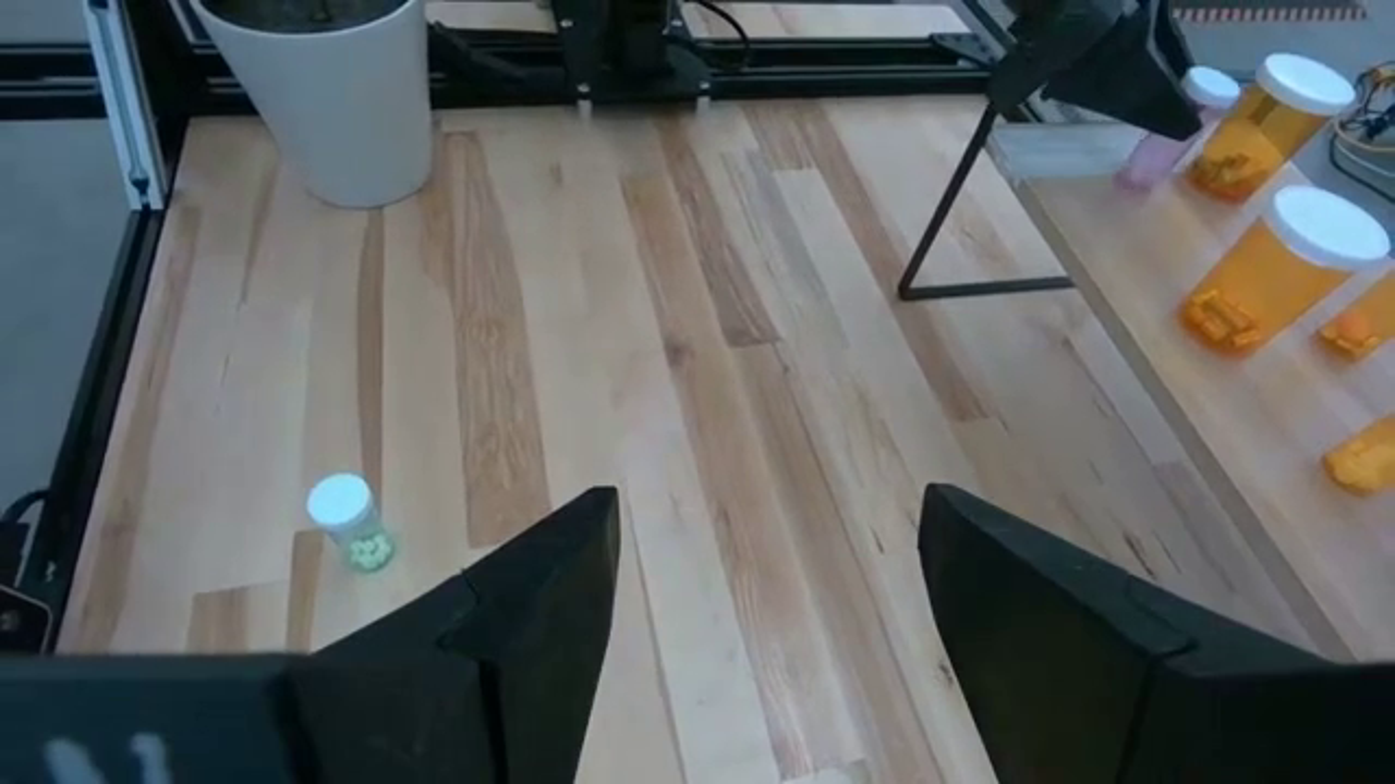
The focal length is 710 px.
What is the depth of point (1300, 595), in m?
0.27
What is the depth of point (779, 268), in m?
0.53
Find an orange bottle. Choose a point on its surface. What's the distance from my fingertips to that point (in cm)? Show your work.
Where the fingertips would meet: pixel (774, 517), depth ≈ 10.9 cm
Orange bottle: pixel (1315, 238), depth ≈ 28.0 cm
Ahead = object depth - fingertip depth = 28.0 - 10.9 = 17.1 cm
Right of the fingertips ≈ 23.3 cm
Down from the fingertips ≈ -8.2 cm
Distance = √(ahead² + right² + down²) = √(17.1² + 23.3² + (-8.2)²) = 30.0 cm
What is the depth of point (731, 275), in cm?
52.4
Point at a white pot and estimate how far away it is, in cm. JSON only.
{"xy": [336, 83], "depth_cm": 42.5}
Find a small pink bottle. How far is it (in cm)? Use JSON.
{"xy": [1212, 90], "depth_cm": 35.2}
